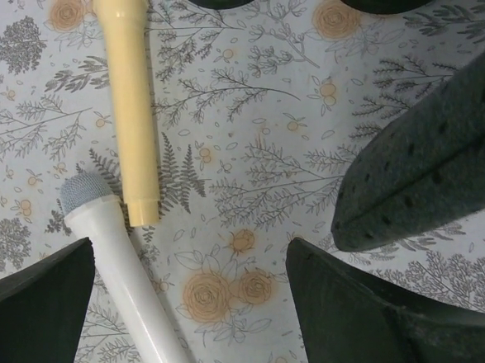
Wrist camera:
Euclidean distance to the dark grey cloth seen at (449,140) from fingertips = 99 millimetres
